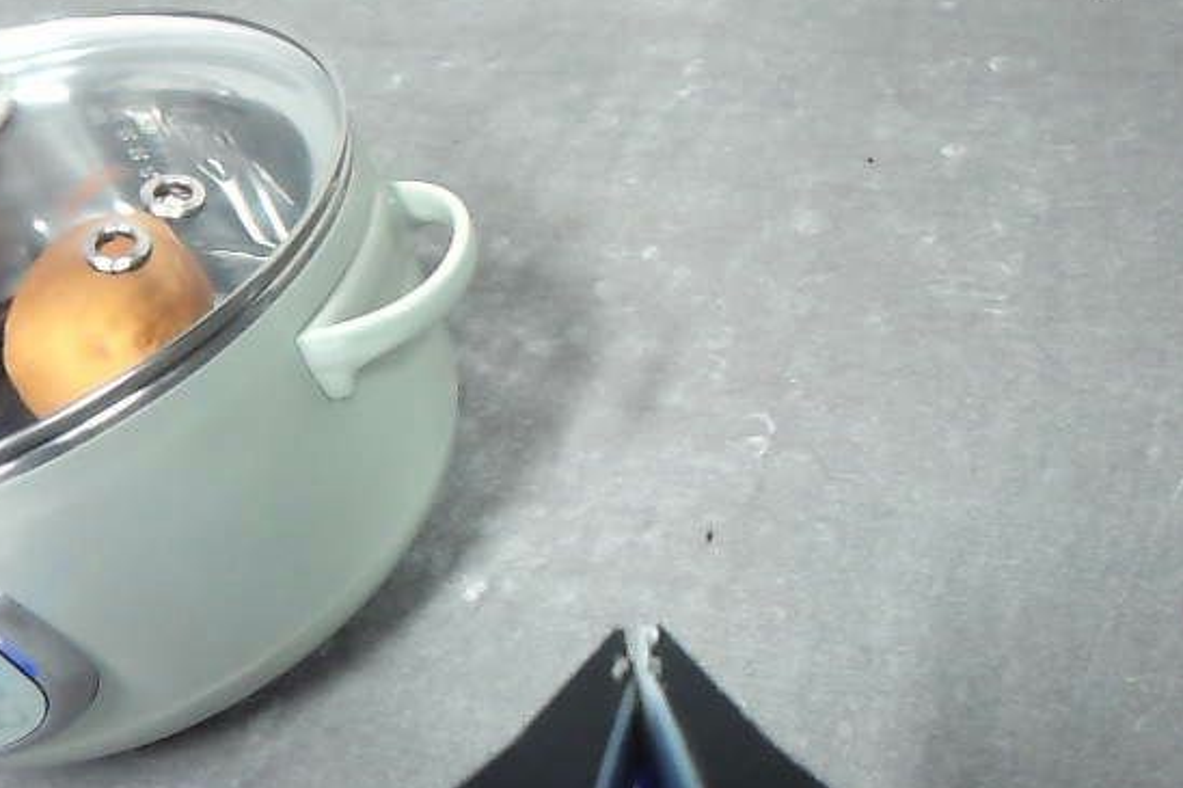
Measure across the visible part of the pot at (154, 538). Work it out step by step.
True size ≈ 23.9 cm
Edges: (202, 18), (202, 717)
Apparent size = 717 - 18 = 699 px
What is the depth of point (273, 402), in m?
0.26
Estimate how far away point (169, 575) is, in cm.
25.8
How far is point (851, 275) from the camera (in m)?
0.43
